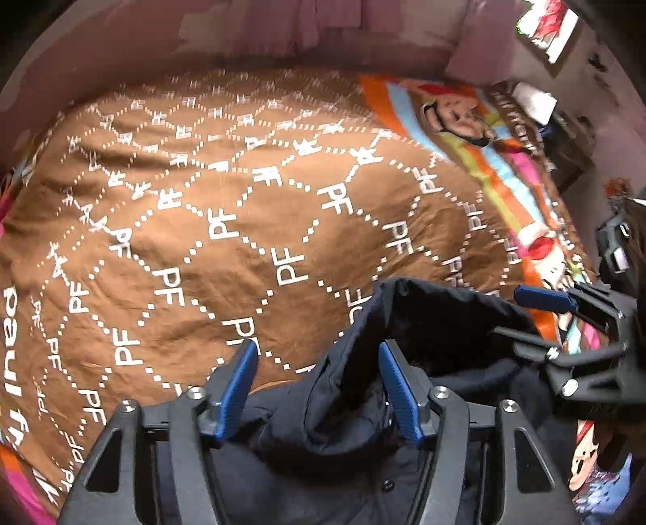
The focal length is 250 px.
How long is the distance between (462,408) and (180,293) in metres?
0.192

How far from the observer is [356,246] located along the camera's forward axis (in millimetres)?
196

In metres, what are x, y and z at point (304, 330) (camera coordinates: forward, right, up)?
(0.190, -0.011, -0.038)

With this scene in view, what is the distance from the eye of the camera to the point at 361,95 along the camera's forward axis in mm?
409

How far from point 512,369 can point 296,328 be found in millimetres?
169

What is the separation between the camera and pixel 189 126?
28.0cm

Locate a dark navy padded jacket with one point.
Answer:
(363, 404)

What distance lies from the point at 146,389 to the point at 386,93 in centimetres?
65.5

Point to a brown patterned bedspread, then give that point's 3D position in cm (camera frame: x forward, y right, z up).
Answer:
(242, 225), at (19.0, -6.2, 4.4)

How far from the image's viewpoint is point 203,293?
17.6 cm

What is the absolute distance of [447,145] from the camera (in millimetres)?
460

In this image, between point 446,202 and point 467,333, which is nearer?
point 467,333

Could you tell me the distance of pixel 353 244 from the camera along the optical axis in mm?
196

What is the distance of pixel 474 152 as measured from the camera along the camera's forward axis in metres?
0.483

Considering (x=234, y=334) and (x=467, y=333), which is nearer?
(x=467, y=333)

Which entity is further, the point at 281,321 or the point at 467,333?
the point at 281,321

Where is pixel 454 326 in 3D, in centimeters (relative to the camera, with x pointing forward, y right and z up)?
(14.9, 9.1, -3.1)

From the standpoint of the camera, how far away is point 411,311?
5.84 inches

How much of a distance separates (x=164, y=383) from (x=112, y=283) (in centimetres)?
9.3
